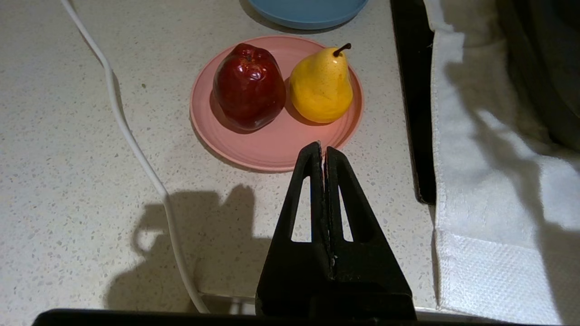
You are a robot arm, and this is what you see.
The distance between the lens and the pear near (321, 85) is 29 centimeters.
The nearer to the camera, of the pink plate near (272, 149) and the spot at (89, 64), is the pink plate near (272, 149).
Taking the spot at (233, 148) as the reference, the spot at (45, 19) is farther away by 9 centimeters.
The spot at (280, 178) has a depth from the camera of 31 centimeters.
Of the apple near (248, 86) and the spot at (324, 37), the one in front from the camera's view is the apple near (248, 86).
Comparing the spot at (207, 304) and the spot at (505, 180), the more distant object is the spot at (505, 180).
